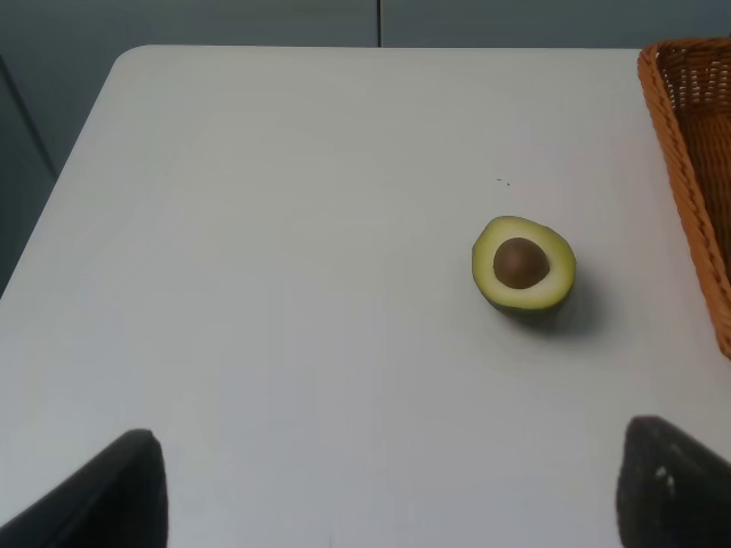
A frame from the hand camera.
- 40 centimeters forward along the gripper axis — would that still leave it short of the avocado at 524,263?
- no
- Which way should the end effector shift to line up with the avocado at 524,263, left or right?
- right
